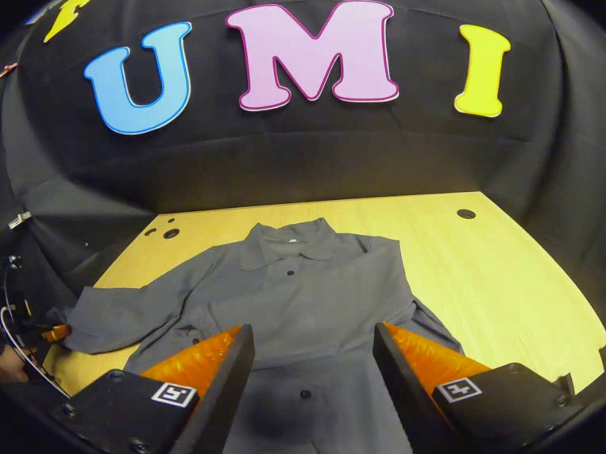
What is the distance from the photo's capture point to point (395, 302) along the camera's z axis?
362 millimetres

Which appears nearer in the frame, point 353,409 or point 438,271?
point 353,409

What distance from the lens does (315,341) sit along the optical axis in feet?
1.051

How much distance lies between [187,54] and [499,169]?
3.023ft

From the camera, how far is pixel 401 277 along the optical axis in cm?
40.9

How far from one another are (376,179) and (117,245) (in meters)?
0.850

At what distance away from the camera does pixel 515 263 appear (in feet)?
1.242

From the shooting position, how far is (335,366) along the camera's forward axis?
0.886 ft

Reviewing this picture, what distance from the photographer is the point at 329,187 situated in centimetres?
68.6

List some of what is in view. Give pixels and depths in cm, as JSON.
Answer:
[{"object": "garment", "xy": [312, 302], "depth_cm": 40.1}]

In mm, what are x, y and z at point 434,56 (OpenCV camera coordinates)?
(293, -431, 388)

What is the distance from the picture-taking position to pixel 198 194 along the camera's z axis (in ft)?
2.289

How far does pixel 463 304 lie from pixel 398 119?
471 millimetres

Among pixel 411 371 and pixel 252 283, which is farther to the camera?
pixel 252 283

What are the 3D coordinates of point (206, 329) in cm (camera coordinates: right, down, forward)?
(-15.7, 18.9, 36.1)

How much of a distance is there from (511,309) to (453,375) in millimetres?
370

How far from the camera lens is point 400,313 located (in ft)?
1.099

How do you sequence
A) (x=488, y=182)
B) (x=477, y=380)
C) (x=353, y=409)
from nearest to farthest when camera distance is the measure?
(x=477, y=380) → (x=353, y=409) → (x=488, y=182)
